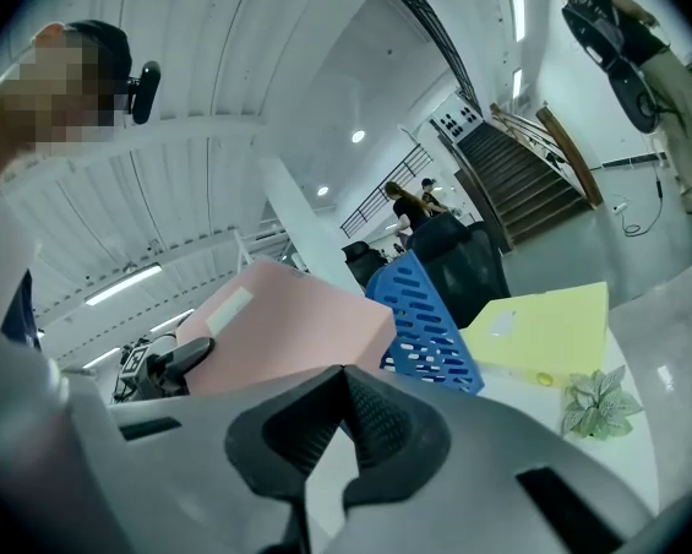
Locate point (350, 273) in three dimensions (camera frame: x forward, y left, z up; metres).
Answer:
(1.636, -0.043, 0.026)

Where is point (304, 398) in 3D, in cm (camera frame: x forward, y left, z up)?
(7.3, 1.8, -5.4)

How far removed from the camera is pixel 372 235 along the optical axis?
21.467 ft

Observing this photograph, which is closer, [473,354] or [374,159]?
[473,354]

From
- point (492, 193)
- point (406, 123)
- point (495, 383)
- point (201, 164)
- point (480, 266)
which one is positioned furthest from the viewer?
point (406, 123)

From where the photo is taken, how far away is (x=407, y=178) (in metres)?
5.470

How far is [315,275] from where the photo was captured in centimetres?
164.1

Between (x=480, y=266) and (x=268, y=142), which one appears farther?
(x=268, y=142)

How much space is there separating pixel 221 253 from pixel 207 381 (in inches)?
143.03

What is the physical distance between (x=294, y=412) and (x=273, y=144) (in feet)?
6.849

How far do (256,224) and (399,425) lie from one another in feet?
9.492

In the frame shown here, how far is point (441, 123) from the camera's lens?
421.7 cm

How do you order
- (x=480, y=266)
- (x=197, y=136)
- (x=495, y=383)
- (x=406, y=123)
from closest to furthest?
(x=495, y=383)
(x=480, y=266)
(x=197, y=136)
(x=406, y=123)

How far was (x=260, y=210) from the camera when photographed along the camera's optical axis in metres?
2.249

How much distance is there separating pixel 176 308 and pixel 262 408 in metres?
5.137

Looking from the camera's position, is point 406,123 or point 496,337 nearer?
point 496,337

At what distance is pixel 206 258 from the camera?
9.427 ft

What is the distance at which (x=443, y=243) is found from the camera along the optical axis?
2.747 feet

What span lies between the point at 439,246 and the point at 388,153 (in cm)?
617.2

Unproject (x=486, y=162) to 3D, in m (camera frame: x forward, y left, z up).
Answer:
(2.886, -2.946, 2.364)

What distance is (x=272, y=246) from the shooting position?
182.8 cm

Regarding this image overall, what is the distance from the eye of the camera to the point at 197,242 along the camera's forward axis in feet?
7.598

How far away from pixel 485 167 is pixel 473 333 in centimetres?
430.8
